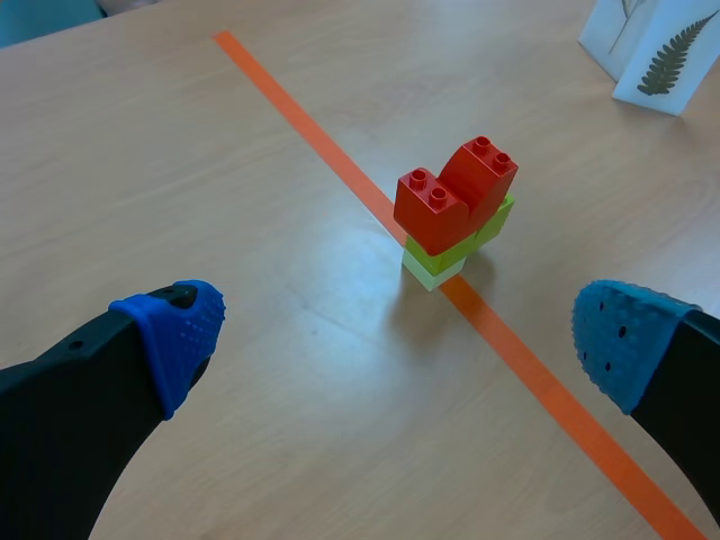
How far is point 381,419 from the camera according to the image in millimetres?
268

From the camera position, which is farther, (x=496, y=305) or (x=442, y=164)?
(x=442, y=164)

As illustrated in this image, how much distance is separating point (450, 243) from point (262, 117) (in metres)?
0.225

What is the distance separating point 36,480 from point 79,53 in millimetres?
503

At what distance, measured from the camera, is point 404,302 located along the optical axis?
0.307 metres

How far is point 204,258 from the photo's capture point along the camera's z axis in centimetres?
32.1

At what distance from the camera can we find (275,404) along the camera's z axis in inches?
10.70

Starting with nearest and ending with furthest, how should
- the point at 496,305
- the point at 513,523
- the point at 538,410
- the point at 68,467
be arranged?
the point at 68,467, the point at 513,523, the point at 538,410, the point at 496,305

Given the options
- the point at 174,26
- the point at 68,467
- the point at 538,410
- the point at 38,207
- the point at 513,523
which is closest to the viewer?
the point at 68,467

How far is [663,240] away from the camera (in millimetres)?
336

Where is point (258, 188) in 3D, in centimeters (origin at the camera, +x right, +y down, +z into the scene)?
(-8.5, -7.2, 35.3)

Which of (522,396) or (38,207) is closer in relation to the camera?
(522,396)

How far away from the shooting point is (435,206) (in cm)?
24.1

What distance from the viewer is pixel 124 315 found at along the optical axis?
8.2 centimetres

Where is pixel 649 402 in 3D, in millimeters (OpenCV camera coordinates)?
(58, 25, 89)

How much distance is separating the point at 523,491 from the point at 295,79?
0.386 m

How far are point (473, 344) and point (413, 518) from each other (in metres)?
0.111

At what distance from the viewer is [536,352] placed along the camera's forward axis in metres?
0.290

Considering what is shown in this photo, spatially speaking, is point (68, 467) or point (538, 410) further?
point (538, 410)

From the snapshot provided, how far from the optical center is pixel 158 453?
0.842ft

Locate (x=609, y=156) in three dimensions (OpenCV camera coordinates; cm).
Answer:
(21.1, -10.5, 37.7)

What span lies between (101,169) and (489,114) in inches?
13.30

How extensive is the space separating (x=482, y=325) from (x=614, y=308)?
0.208 metres
